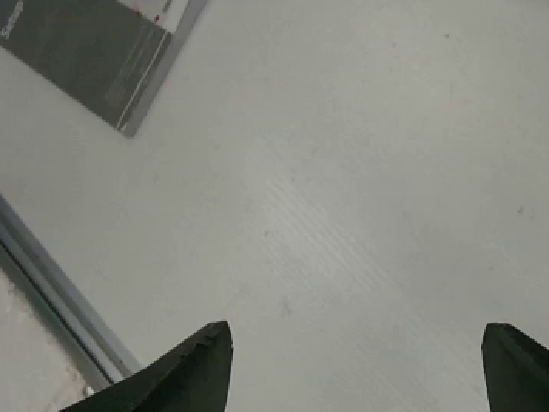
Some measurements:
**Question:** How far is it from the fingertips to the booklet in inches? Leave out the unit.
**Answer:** 17.2

